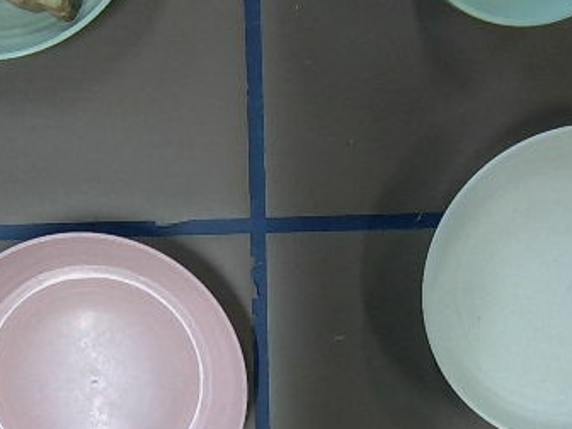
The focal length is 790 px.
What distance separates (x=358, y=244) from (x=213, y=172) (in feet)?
0.335

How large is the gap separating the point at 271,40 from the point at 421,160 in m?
0.118

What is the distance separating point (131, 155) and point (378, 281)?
17.5cm

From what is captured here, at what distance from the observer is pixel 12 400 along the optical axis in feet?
1.641

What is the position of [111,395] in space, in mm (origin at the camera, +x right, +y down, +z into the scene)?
(-114, 118, 503)

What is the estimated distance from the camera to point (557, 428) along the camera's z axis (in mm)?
505

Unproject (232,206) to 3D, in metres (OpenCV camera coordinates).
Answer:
(-0.034, -0.005, 0.498)

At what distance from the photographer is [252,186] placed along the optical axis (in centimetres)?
49.7

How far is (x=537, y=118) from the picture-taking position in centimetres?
50.2

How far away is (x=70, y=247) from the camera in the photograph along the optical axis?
1.592 feet

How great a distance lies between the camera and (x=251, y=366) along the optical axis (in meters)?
0.507

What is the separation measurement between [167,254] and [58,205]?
75 millimetres

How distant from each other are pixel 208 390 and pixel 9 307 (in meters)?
0.138

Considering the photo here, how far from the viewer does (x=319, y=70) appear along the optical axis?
0.493 metres

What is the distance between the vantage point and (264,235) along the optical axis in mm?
500

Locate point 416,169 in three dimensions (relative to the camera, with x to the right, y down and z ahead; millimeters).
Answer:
(81, -28, 500)

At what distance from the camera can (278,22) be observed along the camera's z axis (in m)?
0.489

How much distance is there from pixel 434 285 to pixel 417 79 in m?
0.127
